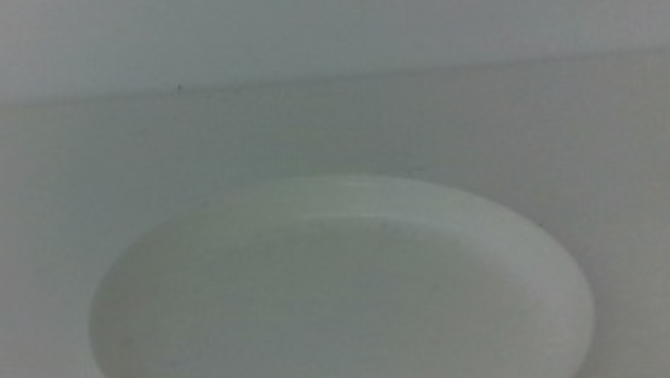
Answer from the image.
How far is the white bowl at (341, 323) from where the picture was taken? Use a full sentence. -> In camera coordinates, the white bowl at (341, 323) has a depth of 0.415 m.
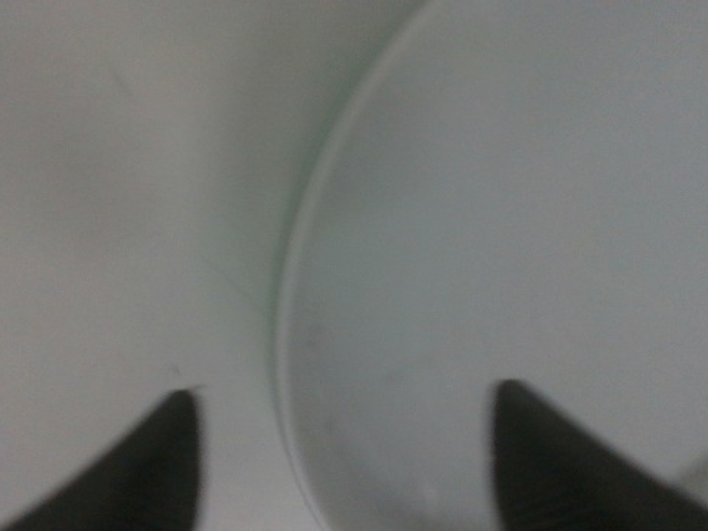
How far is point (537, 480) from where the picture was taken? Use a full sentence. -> In camera coordinates, point (537, 480) has a depth of 0.096 m.
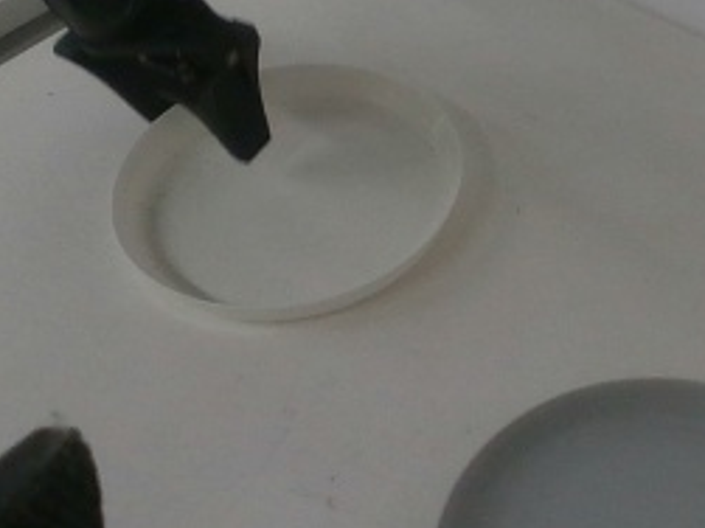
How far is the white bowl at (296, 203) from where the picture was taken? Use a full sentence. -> In camera coordinates, the white bowl at (296, 203) has a depth of 0.673 m.
